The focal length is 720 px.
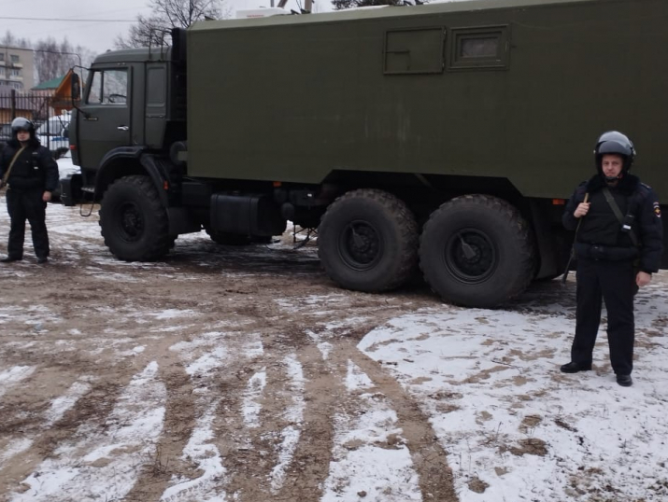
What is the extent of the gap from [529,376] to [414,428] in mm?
1313

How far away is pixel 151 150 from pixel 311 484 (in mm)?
7228

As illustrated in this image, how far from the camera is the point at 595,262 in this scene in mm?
5096

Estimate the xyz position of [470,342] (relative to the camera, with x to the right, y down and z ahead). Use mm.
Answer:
(1158, 780, 6067)

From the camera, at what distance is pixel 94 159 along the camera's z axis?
10.5 metres

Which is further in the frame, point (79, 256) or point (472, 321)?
point (79, 256)

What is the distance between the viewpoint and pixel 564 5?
22.1 feet

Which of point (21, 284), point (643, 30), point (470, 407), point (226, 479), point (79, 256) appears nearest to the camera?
point (226, 479)

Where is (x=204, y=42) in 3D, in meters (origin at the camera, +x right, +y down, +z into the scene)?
(-1.62, -2.60, 8.89)

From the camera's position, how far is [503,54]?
7070 mm

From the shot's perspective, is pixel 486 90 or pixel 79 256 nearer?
pixel 486 90

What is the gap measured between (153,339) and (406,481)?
10.3 feet

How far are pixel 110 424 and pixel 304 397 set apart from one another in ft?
4.07

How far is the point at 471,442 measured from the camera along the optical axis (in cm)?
416

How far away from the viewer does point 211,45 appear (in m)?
8.84

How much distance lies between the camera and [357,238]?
8245 mm

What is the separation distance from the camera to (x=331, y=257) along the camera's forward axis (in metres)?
8.41

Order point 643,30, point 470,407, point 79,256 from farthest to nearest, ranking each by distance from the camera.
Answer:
1. point 79,256
2. point 643,30
3. point 470,407

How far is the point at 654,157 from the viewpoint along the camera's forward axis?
649 cm

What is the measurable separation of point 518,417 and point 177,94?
6.94 meters

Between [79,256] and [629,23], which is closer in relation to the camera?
[629,23]

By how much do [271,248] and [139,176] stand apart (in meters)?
2.71

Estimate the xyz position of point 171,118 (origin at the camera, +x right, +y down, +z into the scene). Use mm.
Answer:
(-2206, -1809, 9720)
